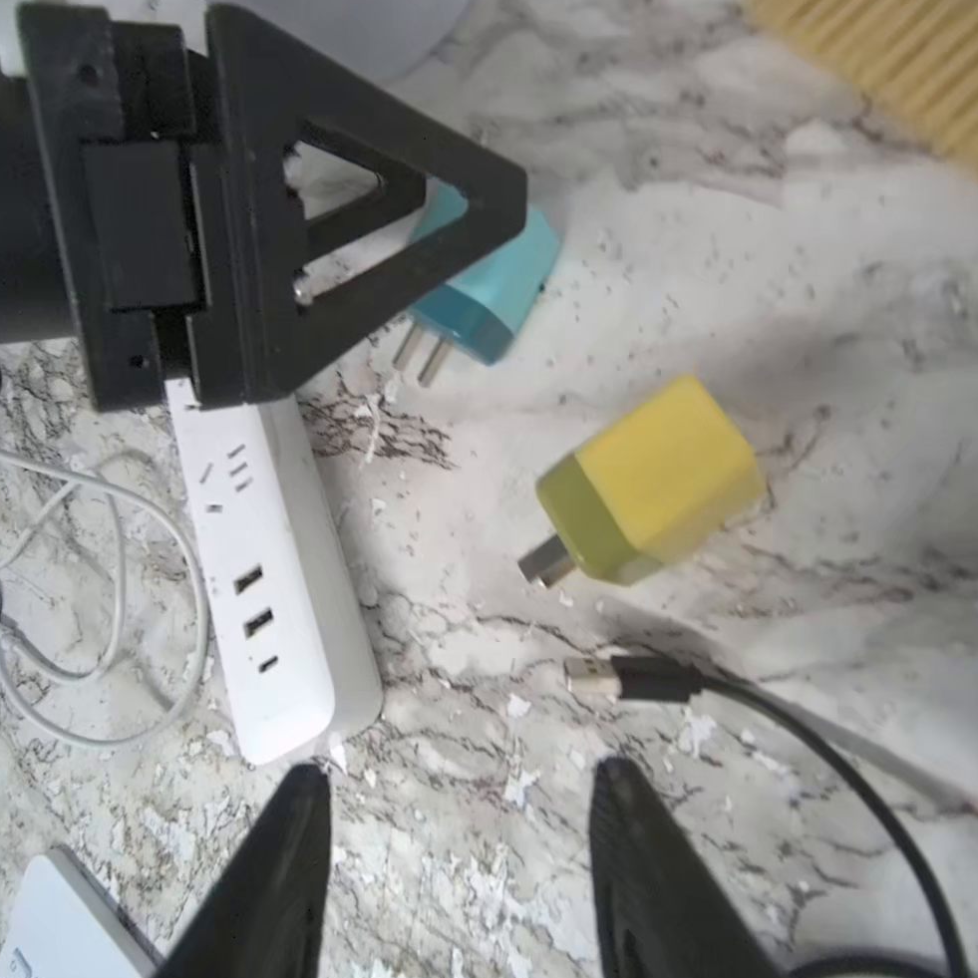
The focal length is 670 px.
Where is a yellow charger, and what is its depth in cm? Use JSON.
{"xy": [652, 484], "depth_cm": 14.8}
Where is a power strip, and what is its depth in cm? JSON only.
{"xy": [266, 575], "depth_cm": 21.6}
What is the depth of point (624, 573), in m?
0.161
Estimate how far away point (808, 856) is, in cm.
15.2
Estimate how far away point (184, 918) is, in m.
0.233
